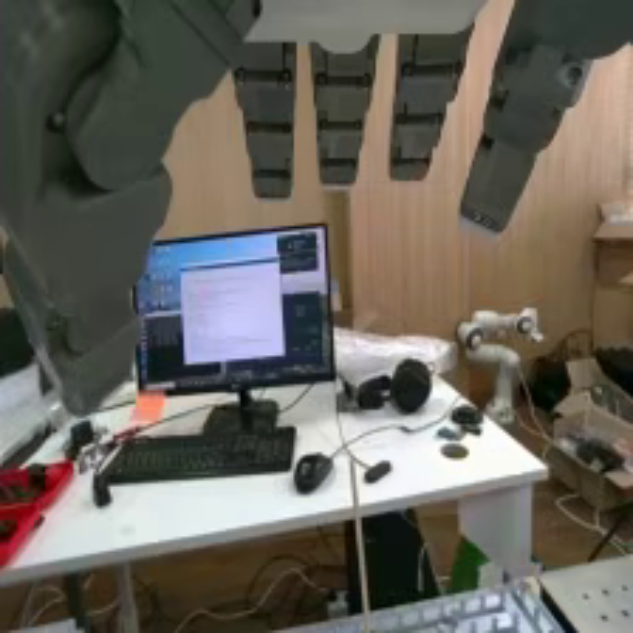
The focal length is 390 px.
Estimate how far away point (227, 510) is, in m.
0.75
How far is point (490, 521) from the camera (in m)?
0.82
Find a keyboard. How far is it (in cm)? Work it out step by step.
Pixel: (173, 459)
Edge pixels: (110, 463), (293, 449)
Apparent size = √((293 - 110)² + (463 - 449)²) = 184 px
Actual size ≈ 43.9 cm
Depth = focal length × actual size / apparent size = 390 × 43.9 / 184 = 93.0 cm
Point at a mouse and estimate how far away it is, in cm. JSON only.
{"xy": [312, 470], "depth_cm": 79.6}
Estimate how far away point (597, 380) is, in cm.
239.4
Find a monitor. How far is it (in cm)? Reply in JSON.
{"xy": [241, 312], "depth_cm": 105.9}
